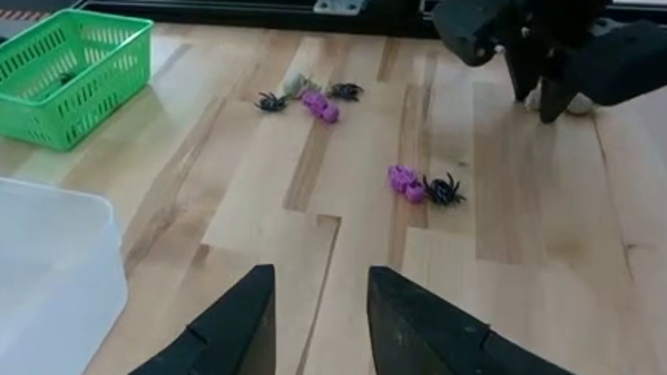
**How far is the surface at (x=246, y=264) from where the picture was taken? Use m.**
0.311

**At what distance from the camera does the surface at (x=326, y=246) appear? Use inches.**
12.8

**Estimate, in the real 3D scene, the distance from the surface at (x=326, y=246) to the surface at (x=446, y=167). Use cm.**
12.0

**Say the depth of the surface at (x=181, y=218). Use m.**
0.341

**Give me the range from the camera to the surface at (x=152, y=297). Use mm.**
290

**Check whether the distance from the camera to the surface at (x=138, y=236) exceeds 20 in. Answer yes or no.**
no

